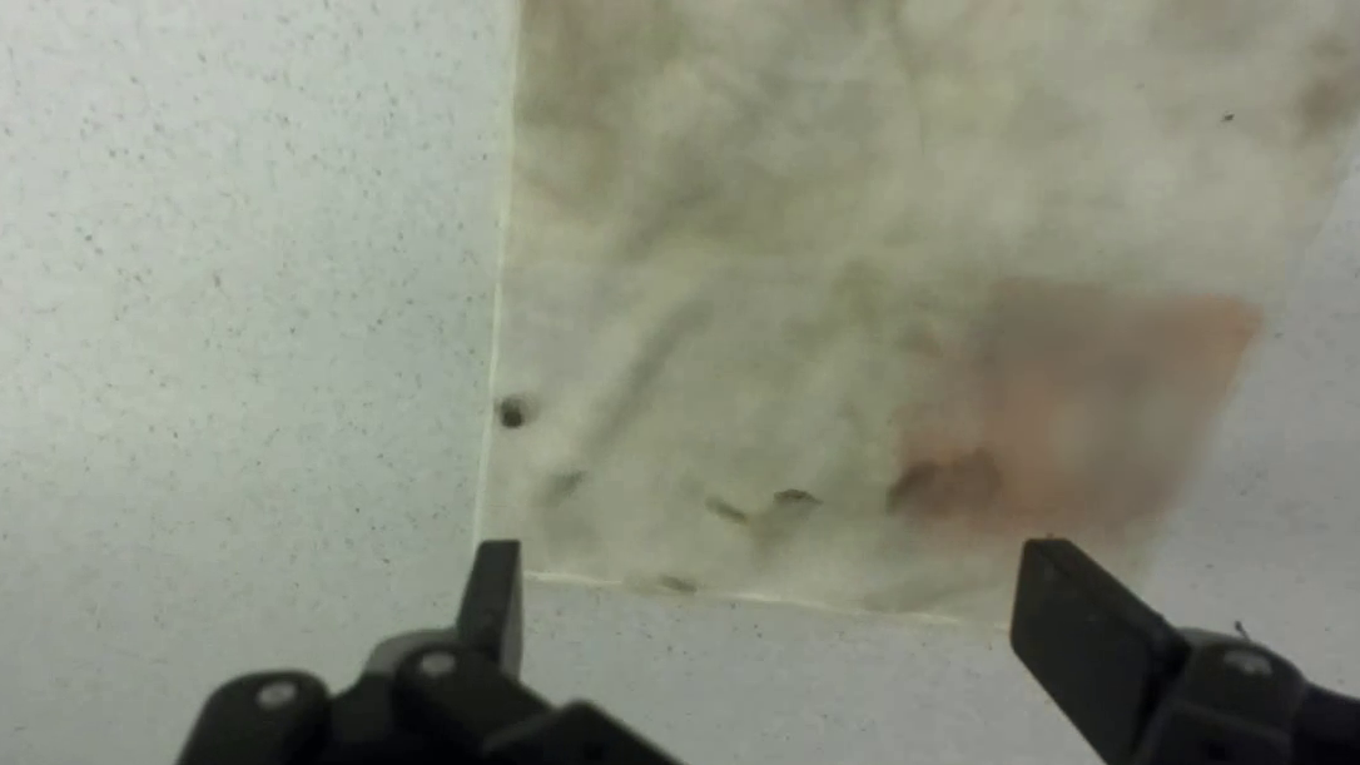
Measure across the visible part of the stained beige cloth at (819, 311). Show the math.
Real size ~ 28.6 cm
Endpoints: (500, 311), (1266, 311)
Apparent size = 1266 - 500 = 766 px
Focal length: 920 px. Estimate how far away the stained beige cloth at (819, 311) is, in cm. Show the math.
Depth = focal length * real size / apparent size = 920 * 28.6 / 766 = 34.3 cm
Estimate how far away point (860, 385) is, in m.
0.361
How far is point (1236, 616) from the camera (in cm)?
40.4
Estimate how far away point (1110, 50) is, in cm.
30.3
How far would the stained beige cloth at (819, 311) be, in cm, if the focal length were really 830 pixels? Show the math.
Depth = focal length * real size / apparent size = 830 * 28.6 / 766 = 31.0 cm
